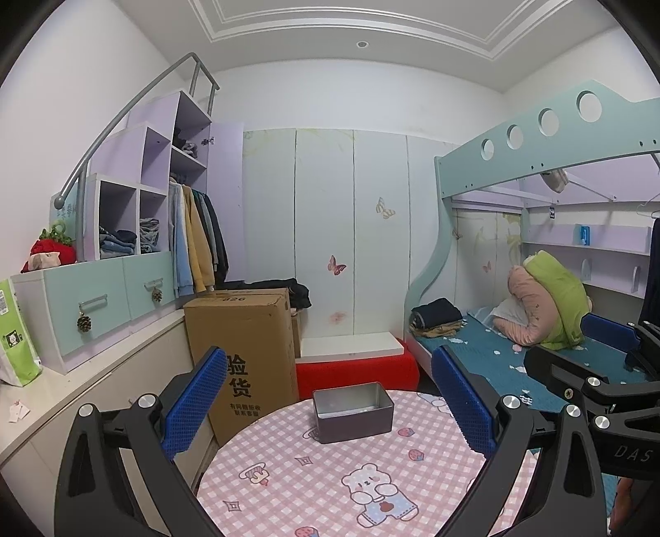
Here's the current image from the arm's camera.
| which farther the table at <288, 475> vs the cardboard box at <243, 350> | cardboard box |
| farther target (the bunk bed at <486, 350>, the surface at <234, 154>) | surface at <234, 154> |
| closer to viewer the surface at <401, 435> vs the surface at <524, 288> | surface at <401, 435> |
| d(the table at <288, 475>, the cardboard box at <243, 350>) (meters) | 0.7 |
| depth at the surface at <292, 400> (meters) | 1.1 |
| depth reading for the surface at <349, 137> (meters) | 1.6 |
| the surface at <541, 275> depth from viewpoint (meters) | 1.2 |
